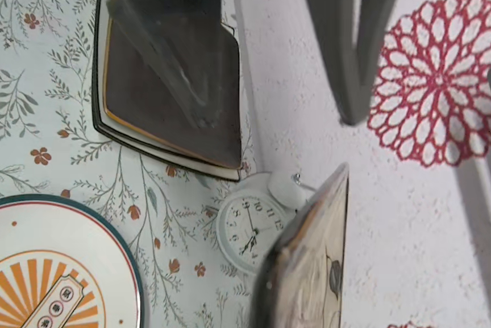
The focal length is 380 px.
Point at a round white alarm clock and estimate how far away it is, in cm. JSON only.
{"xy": [246, 226], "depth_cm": 46.6}
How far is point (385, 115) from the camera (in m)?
0.534
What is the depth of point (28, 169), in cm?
33.7
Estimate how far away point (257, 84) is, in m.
0.683
